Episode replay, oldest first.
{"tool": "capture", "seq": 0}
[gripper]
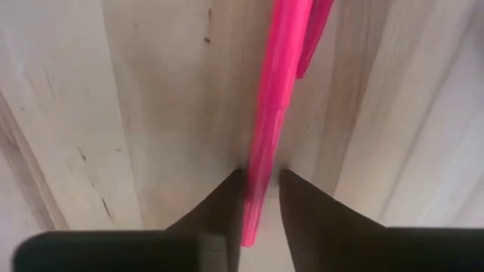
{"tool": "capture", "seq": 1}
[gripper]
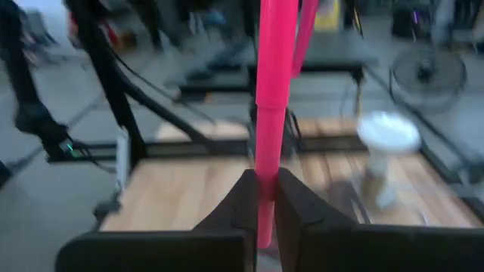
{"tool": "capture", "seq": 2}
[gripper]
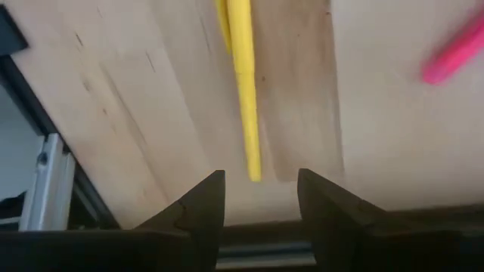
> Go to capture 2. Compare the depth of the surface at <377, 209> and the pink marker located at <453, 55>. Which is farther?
pink marker located at <453, 55>
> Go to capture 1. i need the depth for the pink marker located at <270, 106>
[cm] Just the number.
9
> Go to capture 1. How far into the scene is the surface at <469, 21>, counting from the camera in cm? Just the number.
364
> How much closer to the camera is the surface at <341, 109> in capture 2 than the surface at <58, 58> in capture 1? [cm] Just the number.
495
